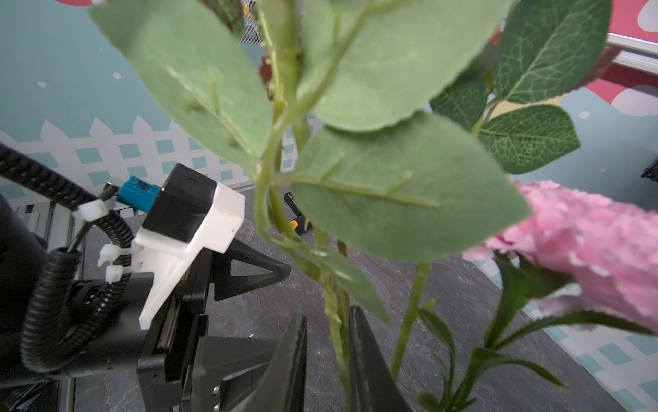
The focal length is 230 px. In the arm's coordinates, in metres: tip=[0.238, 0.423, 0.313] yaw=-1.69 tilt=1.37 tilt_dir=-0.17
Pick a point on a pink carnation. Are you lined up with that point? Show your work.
Pink carnation: pixel (588, 236)
Going straight down, the gripper lands at: (325, 331)
Offset right in the image ~ 0.065 m
Offset up in the image ~ 0.004 m
Image right, in the arm's axes = (cos(yaw), sin(yaw)) = (cos(-1.69), sin(-1.69)) = (-0.119, -0.993)
Image up, in the arm's axes = (-sin(yaw), cos(yaw)) = (0.993, -0.119)
Move = offset right * image right + offset up * image up = 0.065 * (-0.119, -0.993) + 0.004 * (0.993, -0.119) = (-0.004, -0.065) m
Goal = tip + move = (0.238, 0.423) + (-0.004, -0.065) = (0.234, 0.358) m
Distance to move = sqrt((-0.004)**2 + (-0.065)**2) = 0.065 m
Lined up (within 0.02 m)? 0.065 >= 0.02, so no
